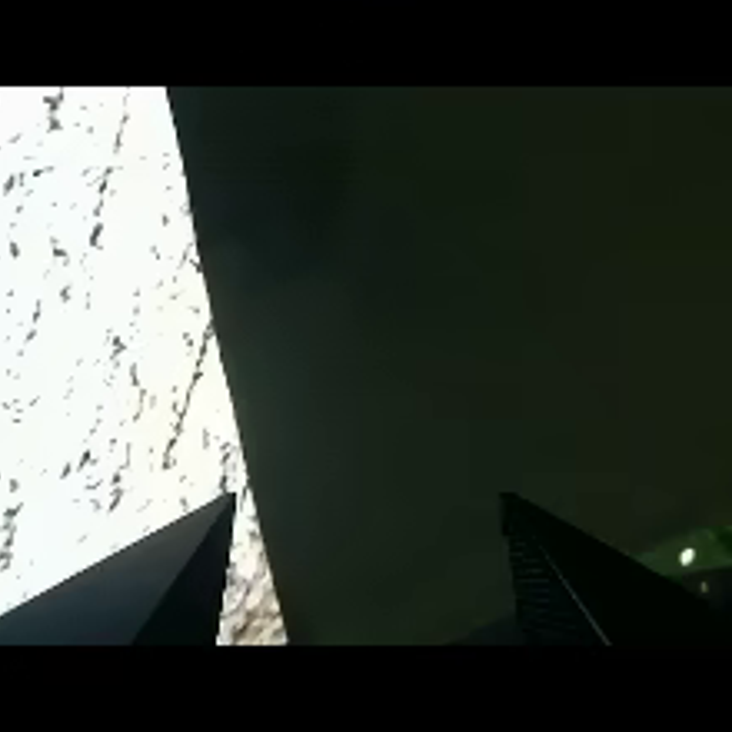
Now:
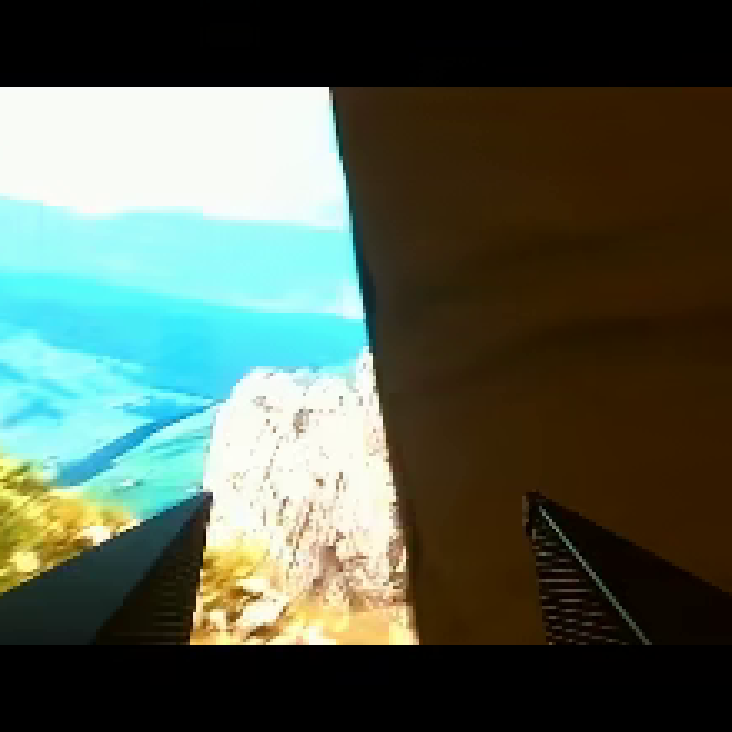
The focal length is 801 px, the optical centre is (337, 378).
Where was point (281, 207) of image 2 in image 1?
out of view
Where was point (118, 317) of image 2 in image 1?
out of view
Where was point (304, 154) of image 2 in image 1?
out of view
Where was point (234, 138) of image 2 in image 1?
out of view
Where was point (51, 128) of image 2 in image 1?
out of view
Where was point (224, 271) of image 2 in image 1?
out of view
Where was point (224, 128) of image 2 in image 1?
out of view
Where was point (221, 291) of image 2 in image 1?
out of view
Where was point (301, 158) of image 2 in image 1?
out of view
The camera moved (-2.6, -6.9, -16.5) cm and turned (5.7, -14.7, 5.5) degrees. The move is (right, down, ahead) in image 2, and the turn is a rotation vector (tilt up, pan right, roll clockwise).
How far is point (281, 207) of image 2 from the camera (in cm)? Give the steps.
Match in image 1: out of view, so can't triangulate
Depth by eye ~ 39.3 cm
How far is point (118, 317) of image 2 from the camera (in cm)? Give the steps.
Match in image 1: out of view, so can't triangulate
Depth by eye ~ 38.0 cm
